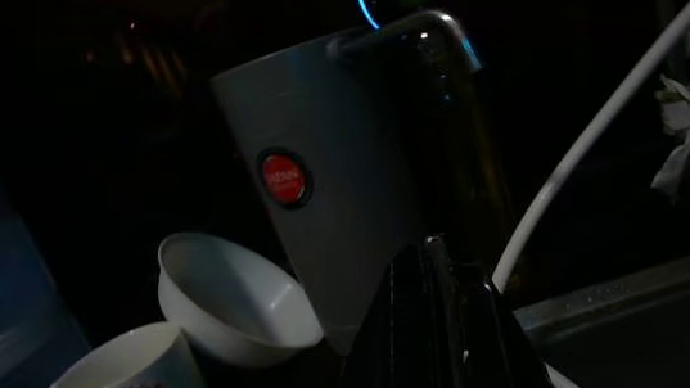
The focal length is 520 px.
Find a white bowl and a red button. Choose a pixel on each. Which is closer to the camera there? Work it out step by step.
White bowl: at (239, 307), depth ≈ 46.9 cm
Red button: at (285, 179), depth ≈ 35.7 cm
Compare the depths: 35.7 < 46.9
Answer: red button
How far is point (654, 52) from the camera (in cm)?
32.2
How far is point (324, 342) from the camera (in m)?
0.429
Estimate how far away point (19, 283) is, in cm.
41.6
